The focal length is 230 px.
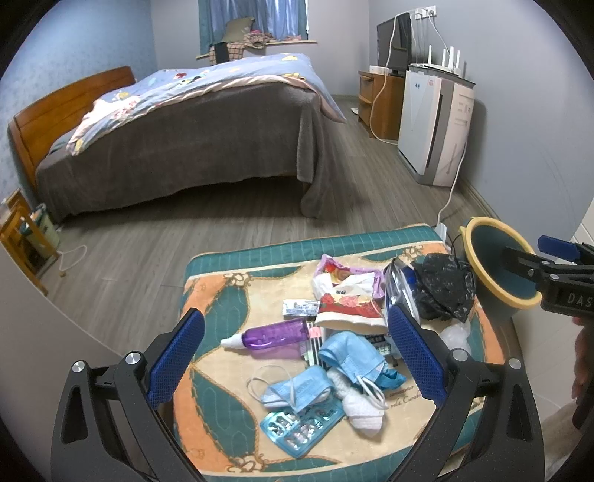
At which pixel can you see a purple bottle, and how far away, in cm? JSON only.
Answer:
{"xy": [274, 333], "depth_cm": 29.4}

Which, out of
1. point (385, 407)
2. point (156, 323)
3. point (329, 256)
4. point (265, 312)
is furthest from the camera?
point (156, 323)

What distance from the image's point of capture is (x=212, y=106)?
65.0 cm

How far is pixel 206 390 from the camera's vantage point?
9.94 inches

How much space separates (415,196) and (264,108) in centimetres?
76.2

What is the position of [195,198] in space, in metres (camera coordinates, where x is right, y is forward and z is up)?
(-0.493, 1.002, 0.219)

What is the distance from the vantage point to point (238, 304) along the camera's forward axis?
355mm

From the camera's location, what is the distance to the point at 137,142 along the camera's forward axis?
27.96 inches

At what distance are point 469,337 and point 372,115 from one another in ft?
5.133

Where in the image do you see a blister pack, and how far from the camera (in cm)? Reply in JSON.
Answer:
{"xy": [300, 425], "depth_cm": 21.5}

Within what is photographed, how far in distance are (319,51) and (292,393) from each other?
11.087 ft

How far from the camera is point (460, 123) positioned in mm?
761

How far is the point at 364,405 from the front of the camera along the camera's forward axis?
20.6 centimetres

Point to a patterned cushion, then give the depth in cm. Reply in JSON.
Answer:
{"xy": [231, 308], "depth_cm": 35.0}

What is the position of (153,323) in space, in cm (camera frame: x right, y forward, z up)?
(-43.6, 56.1, -23.9)

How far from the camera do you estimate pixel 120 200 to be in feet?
2.937

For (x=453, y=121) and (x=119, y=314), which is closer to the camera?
(x=119, y=314)

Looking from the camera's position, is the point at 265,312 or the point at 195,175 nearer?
the point at 265,312

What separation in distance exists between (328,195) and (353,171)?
0.903 ft

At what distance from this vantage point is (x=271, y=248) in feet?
1.383
